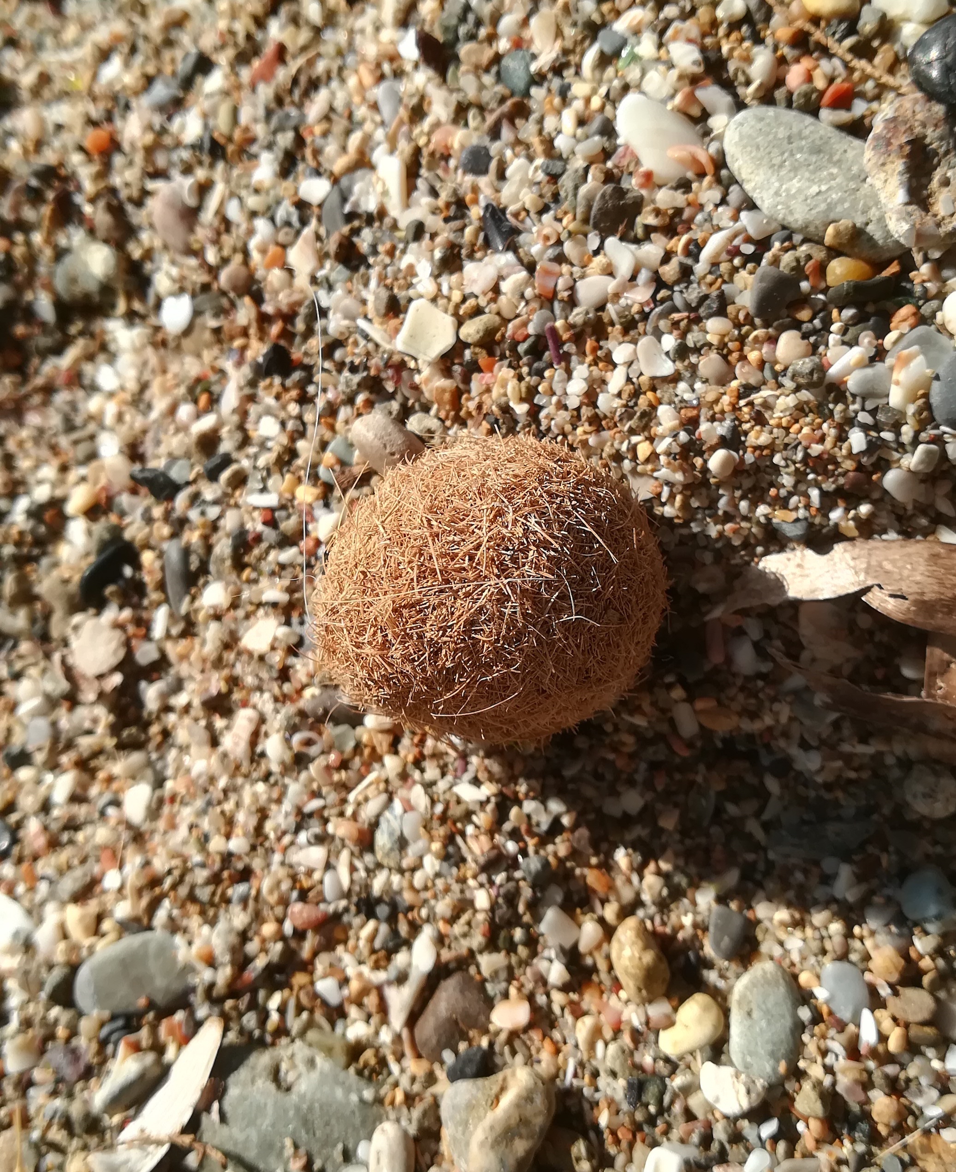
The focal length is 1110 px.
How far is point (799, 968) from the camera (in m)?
0.131
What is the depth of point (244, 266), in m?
0.166
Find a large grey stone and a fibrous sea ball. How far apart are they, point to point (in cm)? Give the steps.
Large grey stone: at (806, 176), depth ≈ 12.9 cm
Fibrous sea ball: at (489, 592), depth ≈ 11.3 cm
Offset in the image plane ≈ 6.1 cm
Depth offset = 12.9 − 11.3 = 1.6 cm
Straight-line distance = √(offset in the image plane² + depth offset²) = √(6.1² + 1.6²) = 6.3 cm
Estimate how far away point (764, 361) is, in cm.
13.2
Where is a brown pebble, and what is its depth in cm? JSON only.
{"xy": [451, 1015], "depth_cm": 13.7}
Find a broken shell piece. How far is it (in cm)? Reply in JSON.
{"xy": [908, 379], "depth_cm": 12.5}
